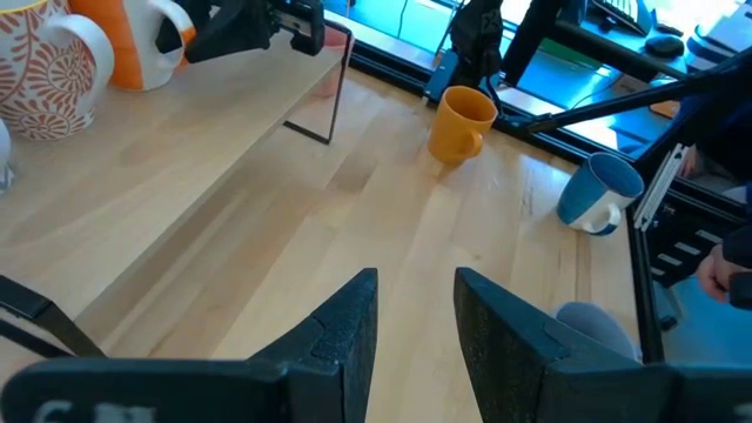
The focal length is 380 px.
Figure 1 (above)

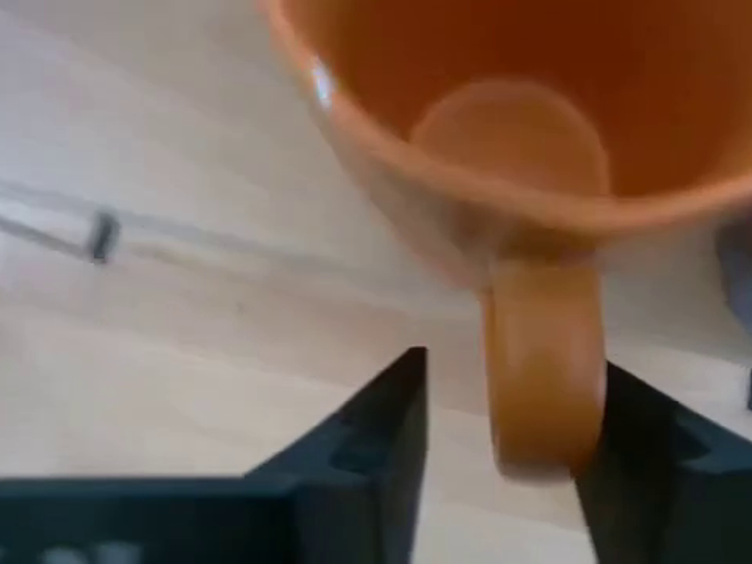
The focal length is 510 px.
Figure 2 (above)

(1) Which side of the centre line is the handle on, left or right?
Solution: right
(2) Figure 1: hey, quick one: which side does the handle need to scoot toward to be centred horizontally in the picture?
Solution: right
